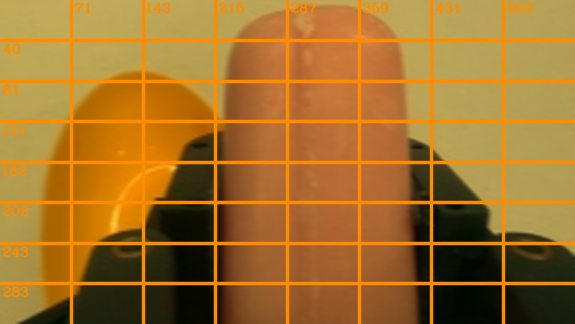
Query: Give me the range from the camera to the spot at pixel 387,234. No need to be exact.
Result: Depth: 81mm.
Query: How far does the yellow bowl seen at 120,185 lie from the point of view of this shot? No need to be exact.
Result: Looks like 180mm.
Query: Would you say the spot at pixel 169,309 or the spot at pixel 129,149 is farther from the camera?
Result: Probably the spot at pixel 129,149.
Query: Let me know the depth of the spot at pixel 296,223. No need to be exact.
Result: Its depth is about 79mm.
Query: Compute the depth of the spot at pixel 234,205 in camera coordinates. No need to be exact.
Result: About 84mm from the camera.
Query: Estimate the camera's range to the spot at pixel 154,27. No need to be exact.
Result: Around 245mm.
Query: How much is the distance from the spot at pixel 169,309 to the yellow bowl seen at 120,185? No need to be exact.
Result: 128mm
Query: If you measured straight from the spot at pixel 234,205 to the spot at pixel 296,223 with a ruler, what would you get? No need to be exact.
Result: Looks like 12mm.
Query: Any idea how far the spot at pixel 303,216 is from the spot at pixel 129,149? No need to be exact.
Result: 119mm or so.
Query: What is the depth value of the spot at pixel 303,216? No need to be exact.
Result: Roughly 79mm.
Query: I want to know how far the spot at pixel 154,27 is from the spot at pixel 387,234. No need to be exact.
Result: They're about 202mm apart.
